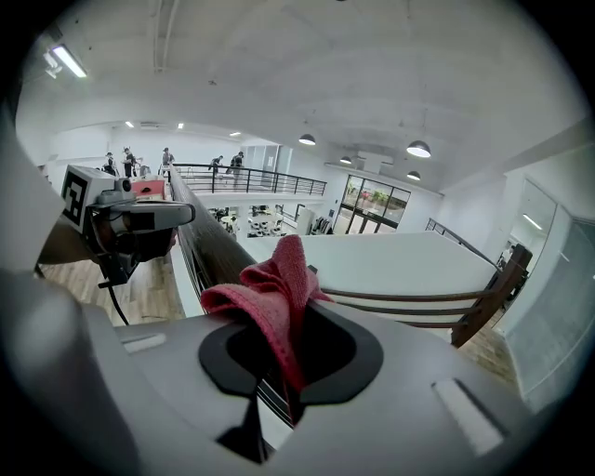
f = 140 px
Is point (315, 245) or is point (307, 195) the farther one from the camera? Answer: point (307, 195)
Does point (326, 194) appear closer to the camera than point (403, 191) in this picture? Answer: no
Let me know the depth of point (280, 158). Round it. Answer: 5.6 m
